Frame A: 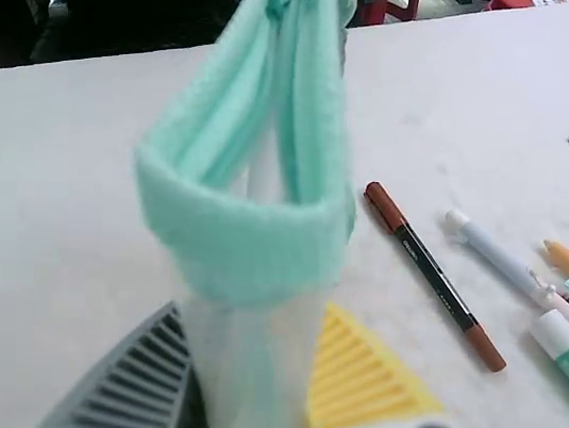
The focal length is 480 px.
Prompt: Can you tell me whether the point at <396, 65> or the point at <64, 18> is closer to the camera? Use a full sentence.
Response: The point at <396, 65> and the point at <64, 18> differ in depth, and the closer of them is the point at <396, 65>.

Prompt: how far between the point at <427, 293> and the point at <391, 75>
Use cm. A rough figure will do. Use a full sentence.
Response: The point at <391, 75> lies at a distance from the point at <427, 293> of about 22 cm.

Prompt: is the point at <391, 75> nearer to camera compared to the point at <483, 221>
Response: nope

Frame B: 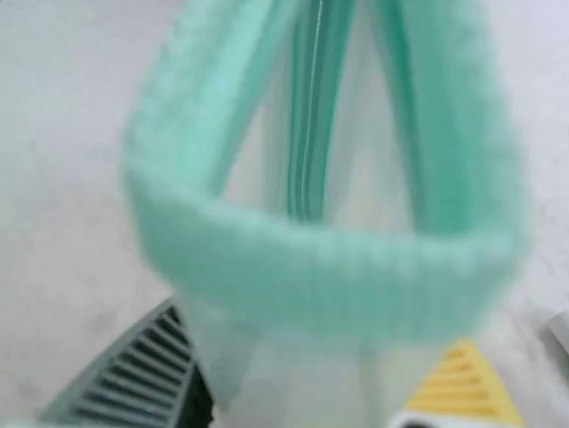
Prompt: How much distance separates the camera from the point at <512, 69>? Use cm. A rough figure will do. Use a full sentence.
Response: The range from the camera to the point at <512, 69> is 38 cm.

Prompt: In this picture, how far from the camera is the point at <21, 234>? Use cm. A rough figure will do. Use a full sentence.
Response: Looking through the camera, the point at <21, 234> is about 27 cm away.

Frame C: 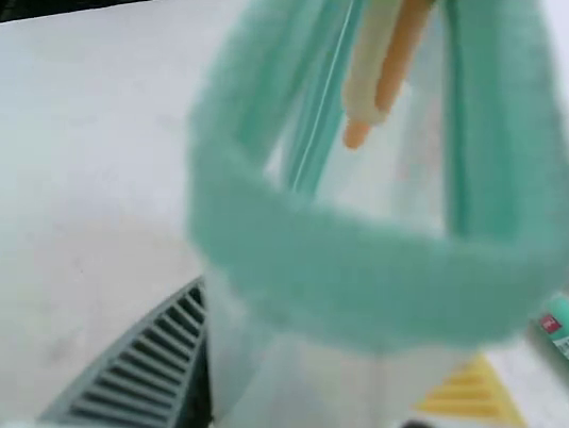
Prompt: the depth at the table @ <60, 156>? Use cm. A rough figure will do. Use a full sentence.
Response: From the lens, the table @ <60, 156> is about 31 cm away.

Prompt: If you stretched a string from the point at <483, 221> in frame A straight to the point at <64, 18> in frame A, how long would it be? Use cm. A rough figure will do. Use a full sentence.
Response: The 3D distance between the point at <483, 221> in frame A and the point at <64, 18> in frame A comes to 61 cm.

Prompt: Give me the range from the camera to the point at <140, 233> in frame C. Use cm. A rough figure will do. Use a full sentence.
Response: The range from the camera to the point at <140, 233> in frame C is 28 cm.

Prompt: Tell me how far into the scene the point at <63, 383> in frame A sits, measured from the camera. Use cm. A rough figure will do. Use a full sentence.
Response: Measured from the camera, the point at <63, 383> in frame A is 25 cm away.

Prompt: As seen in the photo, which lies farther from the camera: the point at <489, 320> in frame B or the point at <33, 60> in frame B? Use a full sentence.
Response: As for the point at <489, 320> in frame B and the point at <33, 60> in frame B, the farther away is the point at <33, 60> in frame B.

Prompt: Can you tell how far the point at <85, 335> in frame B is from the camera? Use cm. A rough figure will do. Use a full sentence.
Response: The distance between the lens and the point at <85, 335> in frame B is 24 cm.

